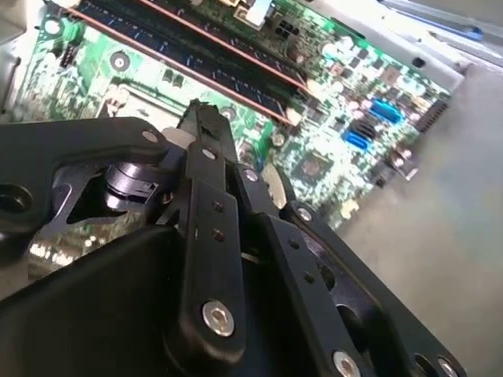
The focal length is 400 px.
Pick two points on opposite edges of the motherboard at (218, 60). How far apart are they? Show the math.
Actual size ≈ 24.4 cm
Edge pixels: (47, 2), (425, 130)
Apparent size = √((425 - 47)² + (130 - 2)²) = 399 px
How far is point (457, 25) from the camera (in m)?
0.144
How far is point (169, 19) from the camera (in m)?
0.218
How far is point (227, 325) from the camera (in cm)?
6.2
